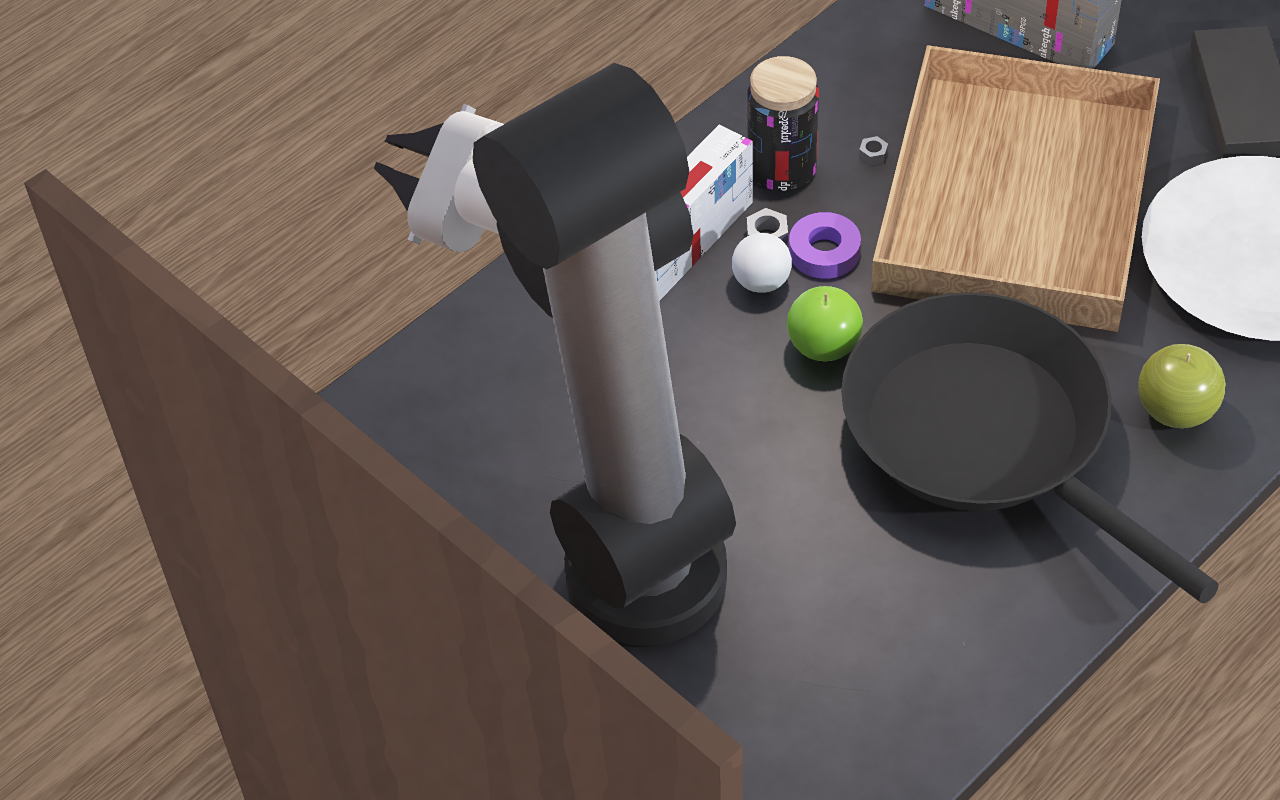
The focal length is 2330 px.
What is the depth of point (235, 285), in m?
3.208
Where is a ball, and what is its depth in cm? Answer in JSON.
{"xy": [761, 262], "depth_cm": 218.1}
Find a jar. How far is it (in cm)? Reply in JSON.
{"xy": [783, 123], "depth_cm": 222.3}
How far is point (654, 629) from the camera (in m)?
1.961
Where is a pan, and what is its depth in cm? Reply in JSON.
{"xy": [991, 413], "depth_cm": 211.9}
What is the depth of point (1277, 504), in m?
2.916
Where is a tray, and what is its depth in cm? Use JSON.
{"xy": [1018, 185], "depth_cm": 229.2}
